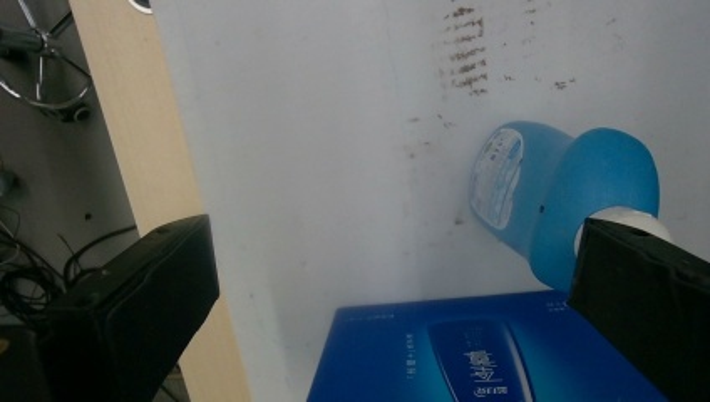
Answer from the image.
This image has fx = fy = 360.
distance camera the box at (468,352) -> The box at (468,352) sits about 0.275 metres away.
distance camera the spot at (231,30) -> The spot at (231,30) sits about 0.320 metres away.
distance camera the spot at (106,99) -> The spot at (106,99) sits about 0.367 metres away.
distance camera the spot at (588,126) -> The spot at (588,126) sits about 0.311 metres away.
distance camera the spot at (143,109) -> The spot at (143,109) sits about 0.365 metres away.
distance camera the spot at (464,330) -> The spot at (464,330) sits about 0.304 metres away.
